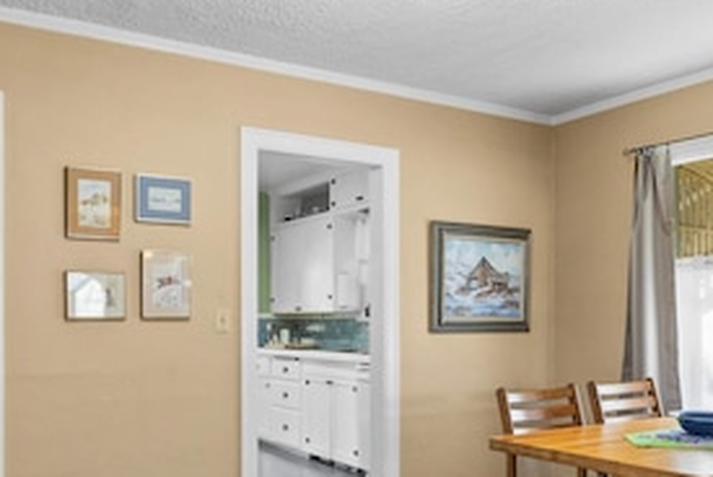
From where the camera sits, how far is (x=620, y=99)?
473cm

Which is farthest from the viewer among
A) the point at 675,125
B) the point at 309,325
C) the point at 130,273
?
the point at 309,325

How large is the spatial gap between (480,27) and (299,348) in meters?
4.14

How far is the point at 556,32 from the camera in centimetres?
371

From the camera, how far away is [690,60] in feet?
13.5

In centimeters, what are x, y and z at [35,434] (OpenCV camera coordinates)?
(-139, 85, 322)

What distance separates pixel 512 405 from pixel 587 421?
0.74 m

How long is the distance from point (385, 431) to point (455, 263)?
3.58 feet

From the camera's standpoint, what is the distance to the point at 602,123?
484 cm

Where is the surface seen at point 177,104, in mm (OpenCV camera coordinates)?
(-870, -633, 3772)

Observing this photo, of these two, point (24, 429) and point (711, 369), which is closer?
point (24, 429)

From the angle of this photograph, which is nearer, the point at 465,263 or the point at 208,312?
the point at 208,312

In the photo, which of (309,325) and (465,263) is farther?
(309,325)

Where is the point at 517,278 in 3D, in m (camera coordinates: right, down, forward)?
(1.01, 0.27, 4.92)

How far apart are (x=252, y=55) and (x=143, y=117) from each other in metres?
0.67

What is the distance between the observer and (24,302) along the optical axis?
10.7ft

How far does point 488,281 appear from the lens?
479 centimetres

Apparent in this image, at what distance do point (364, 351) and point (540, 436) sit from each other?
10.3 ft

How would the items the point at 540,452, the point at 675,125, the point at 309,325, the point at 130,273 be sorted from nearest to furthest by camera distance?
the point at 540,452, the point at 130,273, the point at 675,125, the point at 309,325

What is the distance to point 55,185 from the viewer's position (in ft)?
11.1

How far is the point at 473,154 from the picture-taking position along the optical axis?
4.82 m

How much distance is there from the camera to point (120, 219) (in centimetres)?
353

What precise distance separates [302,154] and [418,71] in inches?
30.4
